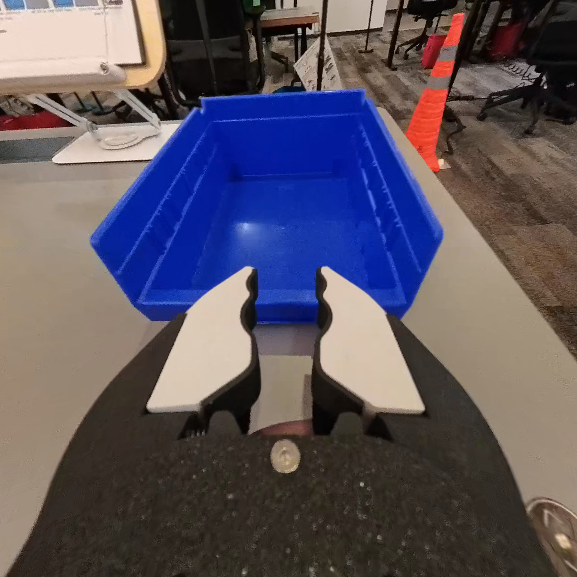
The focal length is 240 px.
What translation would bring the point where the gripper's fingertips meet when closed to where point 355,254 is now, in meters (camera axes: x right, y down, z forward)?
(0.076, -0.028, 0.128)

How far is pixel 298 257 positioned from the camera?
274 millimetres

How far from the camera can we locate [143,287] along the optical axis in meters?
0.190

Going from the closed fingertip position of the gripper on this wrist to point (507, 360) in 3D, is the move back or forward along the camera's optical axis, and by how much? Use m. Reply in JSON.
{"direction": "forward", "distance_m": 0.049}

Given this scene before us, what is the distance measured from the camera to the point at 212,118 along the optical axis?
32.8cm

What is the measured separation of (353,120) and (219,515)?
1.304 ft

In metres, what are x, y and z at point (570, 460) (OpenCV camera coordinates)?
(0.177, 0.108, 0.152)

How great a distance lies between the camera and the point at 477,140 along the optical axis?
187.6 centimetres

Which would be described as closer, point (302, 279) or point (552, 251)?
point (302, 279)

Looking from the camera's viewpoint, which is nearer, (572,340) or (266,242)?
(266,242)

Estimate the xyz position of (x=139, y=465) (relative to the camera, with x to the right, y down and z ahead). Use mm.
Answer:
(-29, 35, 48)

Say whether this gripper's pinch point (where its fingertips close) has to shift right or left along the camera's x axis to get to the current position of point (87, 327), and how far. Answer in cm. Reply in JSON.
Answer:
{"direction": "left", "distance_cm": 19.1}

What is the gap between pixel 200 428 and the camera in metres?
0.064

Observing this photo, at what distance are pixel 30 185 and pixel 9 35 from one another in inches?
7.72

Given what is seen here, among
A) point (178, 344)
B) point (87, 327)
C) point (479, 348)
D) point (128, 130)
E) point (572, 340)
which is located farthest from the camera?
point (572, 340)

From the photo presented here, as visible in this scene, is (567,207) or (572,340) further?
(567,207)

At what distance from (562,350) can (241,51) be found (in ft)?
5.748

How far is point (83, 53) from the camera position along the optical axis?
0.330m

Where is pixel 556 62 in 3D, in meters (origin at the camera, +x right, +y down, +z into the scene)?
(1.837, -1.551, 1.662)

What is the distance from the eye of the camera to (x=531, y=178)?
1526 mm

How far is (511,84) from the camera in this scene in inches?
101.44

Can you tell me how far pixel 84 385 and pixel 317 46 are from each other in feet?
7.967

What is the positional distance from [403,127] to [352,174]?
234.2cm

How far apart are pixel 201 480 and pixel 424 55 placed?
4.712 meters

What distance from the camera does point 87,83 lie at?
1.117 ft

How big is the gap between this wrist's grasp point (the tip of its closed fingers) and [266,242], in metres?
0.158

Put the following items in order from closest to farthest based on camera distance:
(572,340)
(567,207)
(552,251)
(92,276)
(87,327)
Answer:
(87,327) < (92,276) < (572,340) < (552,251) < (567,207)
